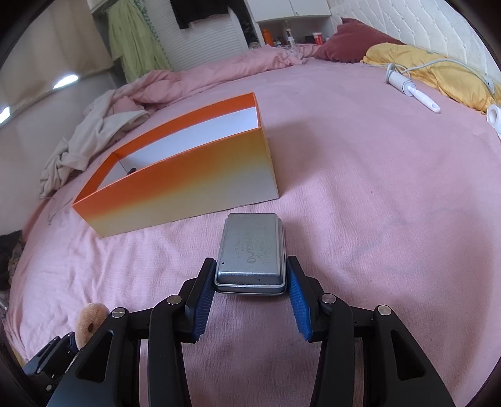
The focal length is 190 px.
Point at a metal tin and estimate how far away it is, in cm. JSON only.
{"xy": [251, 262], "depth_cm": 10.2}
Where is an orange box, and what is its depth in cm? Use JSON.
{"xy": [207, 160], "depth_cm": 13.3}
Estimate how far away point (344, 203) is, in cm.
13.4
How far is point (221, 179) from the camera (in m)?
0.145
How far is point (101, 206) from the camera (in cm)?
16.1
